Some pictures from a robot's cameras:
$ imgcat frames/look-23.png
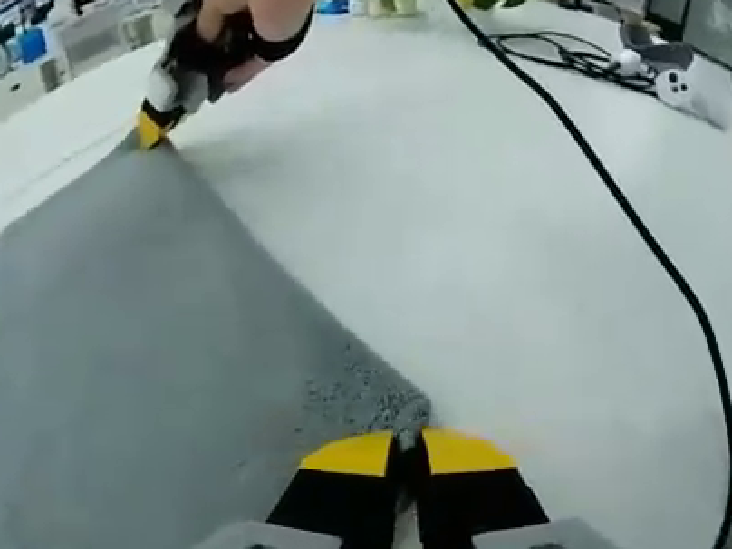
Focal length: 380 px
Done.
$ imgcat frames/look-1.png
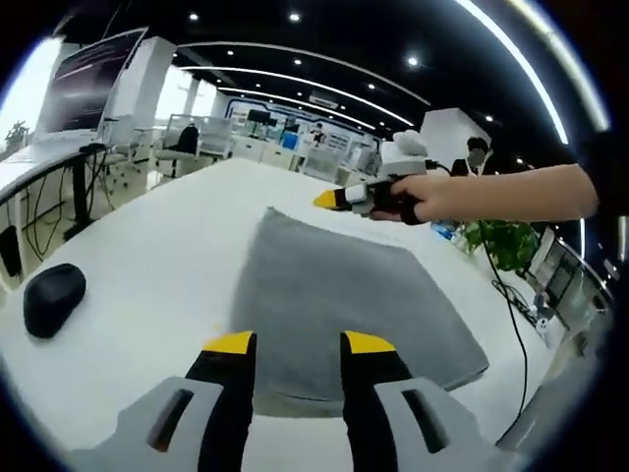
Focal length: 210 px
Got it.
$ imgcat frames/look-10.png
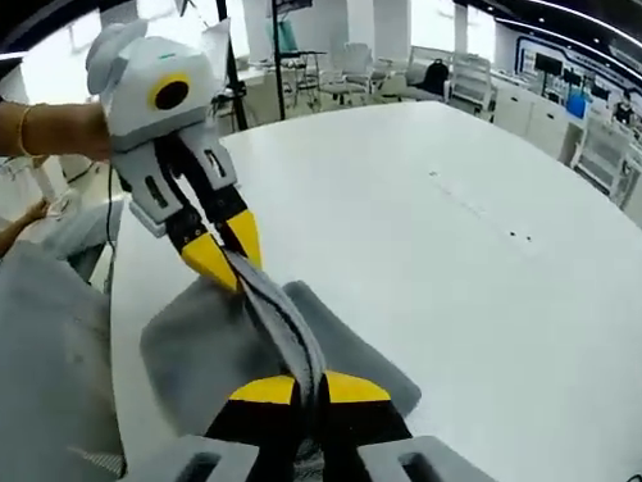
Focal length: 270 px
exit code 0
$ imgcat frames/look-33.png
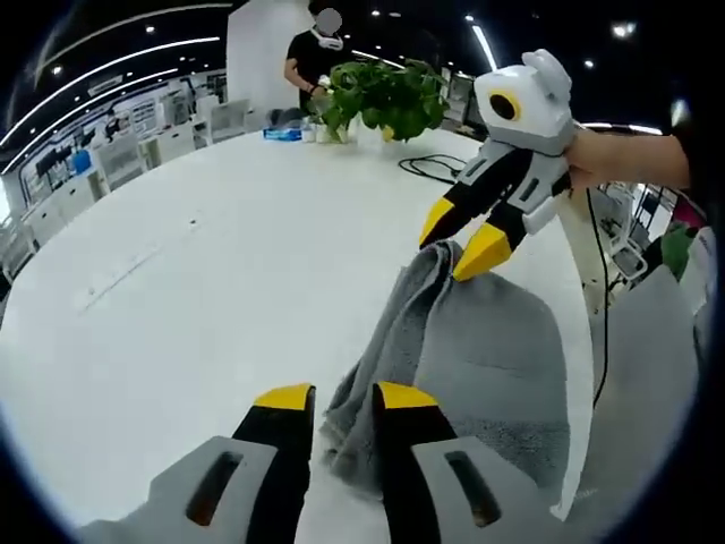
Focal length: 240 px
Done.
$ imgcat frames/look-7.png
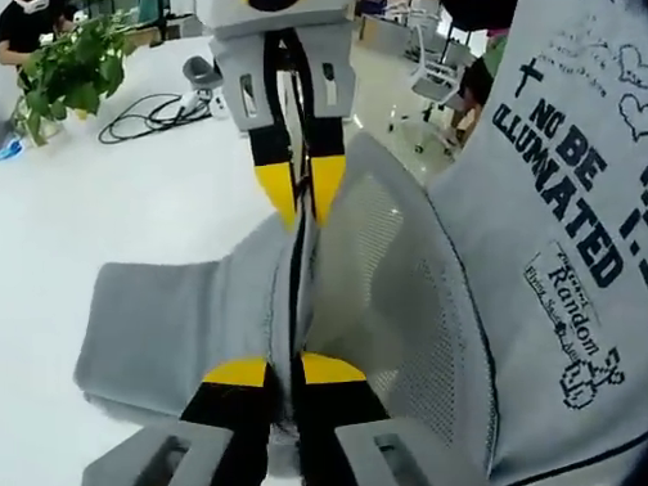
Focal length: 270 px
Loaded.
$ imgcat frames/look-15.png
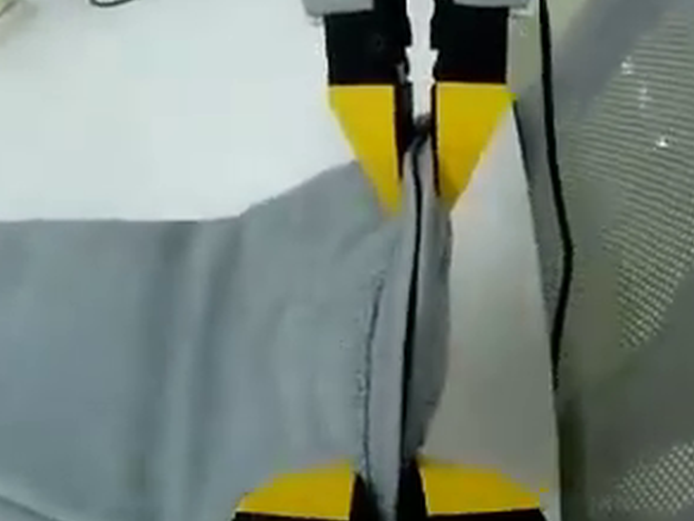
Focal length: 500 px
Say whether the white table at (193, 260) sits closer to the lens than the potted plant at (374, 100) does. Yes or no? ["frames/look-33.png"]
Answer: Yes.
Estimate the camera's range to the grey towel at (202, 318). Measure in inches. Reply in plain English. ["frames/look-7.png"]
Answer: Looking through the camera, the grey towel at (202, 318) is about 10.5 inches away.
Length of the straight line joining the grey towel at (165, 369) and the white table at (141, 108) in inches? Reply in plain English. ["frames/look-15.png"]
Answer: Measured in 3D, the distance from the grey towel at (165, 369) to the white table at (141, 108) is 9.2 inches.
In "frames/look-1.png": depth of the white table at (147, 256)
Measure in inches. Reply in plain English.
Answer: The camera depth at the white table at (147, 256) is 8.2 inches.
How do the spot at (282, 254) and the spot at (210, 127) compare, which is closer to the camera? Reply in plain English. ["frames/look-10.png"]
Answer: Between the spot at (210, 127) and the spot at (282, 254), the nearer to the camera turns out to be the spot at (210, 127).
